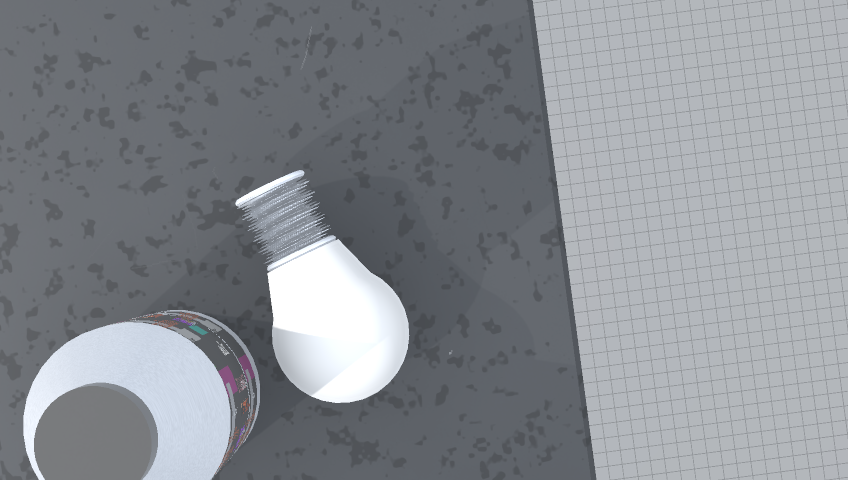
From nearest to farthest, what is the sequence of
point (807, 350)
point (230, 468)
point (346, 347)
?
1. point (346, 347)
2. point (230, 468)
3. point (807, 350)

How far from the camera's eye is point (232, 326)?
70.7 cm

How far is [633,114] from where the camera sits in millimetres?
1490

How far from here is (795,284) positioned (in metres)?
1.49

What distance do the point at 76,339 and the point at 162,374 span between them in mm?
32

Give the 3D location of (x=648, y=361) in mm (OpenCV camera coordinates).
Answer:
(161, 87, 1489)

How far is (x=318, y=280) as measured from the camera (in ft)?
2.19

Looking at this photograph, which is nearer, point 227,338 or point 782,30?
point 227,338

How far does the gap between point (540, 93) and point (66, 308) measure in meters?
0.18

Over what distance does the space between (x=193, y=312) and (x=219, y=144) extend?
0.190ft

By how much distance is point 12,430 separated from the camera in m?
0.71

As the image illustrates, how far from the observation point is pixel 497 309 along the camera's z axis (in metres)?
0.71

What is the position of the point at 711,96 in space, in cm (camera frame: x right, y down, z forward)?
(20.7, -10.3, 149.0)

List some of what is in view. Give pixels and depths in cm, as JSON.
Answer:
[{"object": "bottle", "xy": [143, 401], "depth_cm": 54.7}]

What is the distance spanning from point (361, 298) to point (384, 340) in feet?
0.05

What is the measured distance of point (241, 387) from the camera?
2.104 ft

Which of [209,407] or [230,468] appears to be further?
[230,468]

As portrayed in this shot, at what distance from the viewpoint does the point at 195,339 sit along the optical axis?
2.001 ft
